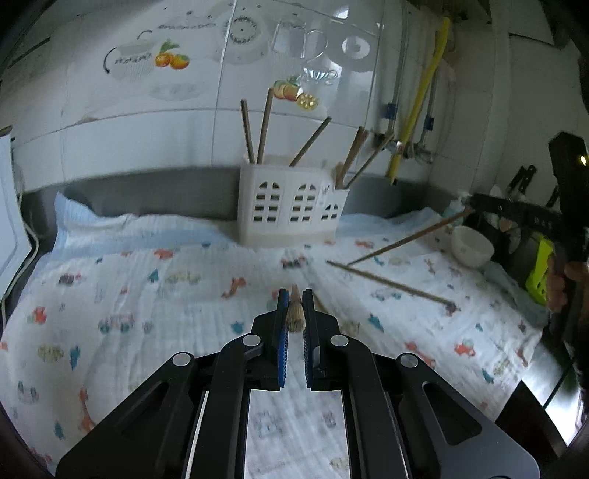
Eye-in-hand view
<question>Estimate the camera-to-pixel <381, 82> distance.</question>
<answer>16.6 inches</answer>
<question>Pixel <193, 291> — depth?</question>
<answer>10.5 inches</answer>
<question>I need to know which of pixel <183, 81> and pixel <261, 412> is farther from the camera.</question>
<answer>pixel <183, 81></answer>
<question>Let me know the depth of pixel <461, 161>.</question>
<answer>20.6 inches</answer>
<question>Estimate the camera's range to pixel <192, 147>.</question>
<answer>14.1 inches</answer>
